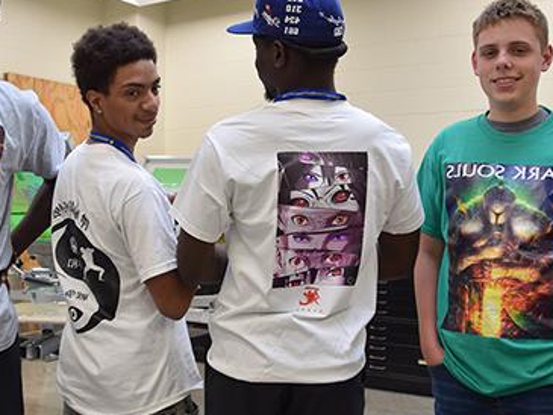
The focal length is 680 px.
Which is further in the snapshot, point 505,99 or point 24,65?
point 24,65

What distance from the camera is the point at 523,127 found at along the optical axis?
1.49 meters

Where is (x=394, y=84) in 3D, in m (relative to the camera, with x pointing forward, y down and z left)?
(5.36, -0.97, -0.92)

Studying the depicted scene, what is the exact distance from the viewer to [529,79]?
4.83 ft

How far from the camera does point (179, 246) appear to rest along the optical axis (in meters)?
1.22

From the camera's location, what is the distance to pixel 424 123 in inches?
206

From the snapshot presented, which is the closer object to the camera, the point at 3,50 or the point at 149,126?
the point at 149,126

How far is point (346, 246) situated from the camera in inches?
46.7

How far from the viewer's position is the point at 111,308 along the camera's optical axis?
1308mm

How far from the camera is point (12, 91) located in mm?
1609

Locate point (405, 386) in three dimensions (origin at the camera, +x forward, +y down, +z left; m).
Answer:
(4.46, 1.17, -0.83)

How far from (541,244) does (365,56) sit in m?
4.25

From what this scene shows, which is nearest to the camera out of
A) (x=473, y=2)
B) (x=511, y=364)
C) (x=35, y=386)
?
(x=511, y=364)

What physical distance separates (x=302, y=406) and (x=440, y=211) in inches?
24.6

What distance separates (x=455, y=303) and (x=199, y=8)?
5.30 metres

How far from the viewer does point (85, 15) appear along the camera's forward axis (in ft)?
20.0

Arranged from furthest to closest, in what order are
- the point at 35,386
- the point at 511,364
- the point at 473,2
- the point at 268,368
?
1. the point at 473,2
2. the point at 35,386
3. the point at 511,364
4. the point at 268,368

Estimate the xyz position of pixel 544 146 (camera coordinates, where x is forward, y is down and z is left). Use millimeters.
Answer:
(1451, -129, -561)

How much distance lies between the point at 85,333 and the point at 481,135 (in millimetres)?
947

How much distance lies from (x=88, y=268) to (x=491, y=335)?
2.76 feet

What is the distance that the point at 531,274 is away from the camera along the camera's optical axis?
1.42 meters

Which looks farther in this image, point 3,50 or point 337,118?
point 3,50

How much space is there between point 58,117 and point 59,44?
0.67 meters
